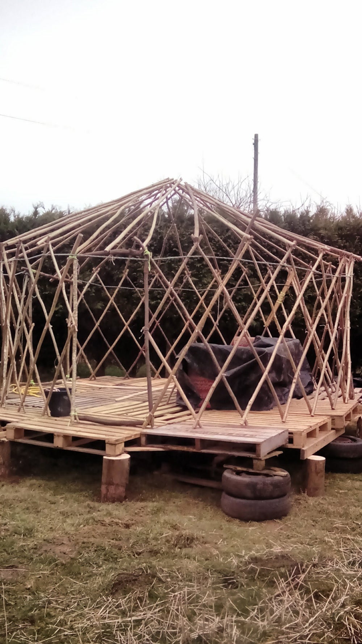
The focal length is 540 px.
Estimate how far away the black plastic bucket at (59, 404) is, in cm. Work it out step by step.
Endpoints: (57, 388), (57, 417)
Real span ≈ 30.0 cm
Span in pixels = 417 − 388 = 29 px
Depth = focal length × real span / span in pixels = 540 × 30.0 / 29 = 558.6 cm
